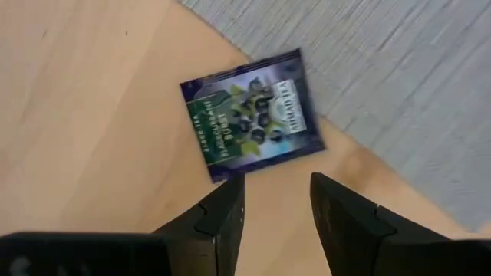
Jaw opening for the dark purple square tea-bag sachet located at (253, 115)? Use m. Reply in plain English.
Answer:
The width of the dark purple square tea-bag sachet located at (253, 115) is 0.076m.
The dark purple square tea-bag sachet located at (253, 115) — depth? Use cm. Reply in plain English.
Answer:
Along the camera's viewing axis, the dark purple square tea-bag sachet located at (253, 115) is 15.7cm out.
